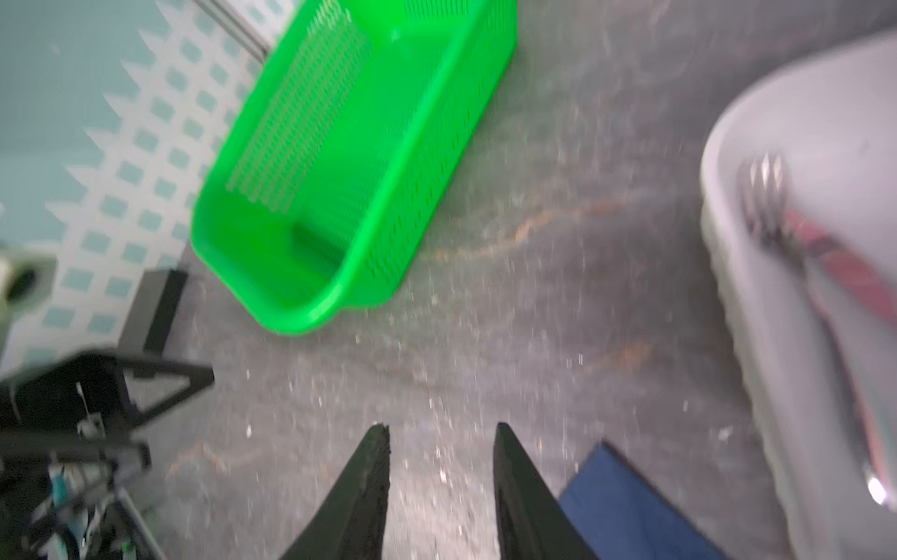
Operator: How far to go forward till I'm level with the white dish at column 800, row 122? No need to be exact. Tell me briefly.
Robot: About 12 centimetres, forward only.
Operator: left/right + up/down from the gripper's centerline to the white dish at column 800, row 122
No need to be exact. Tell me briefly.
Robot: Shift it 20 centimetres to the right and 8 centimetres up.
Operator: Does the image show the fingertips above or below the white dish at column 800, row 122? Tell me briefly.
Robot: In the image, the fingertips are below the white dish at column 800, row 122.
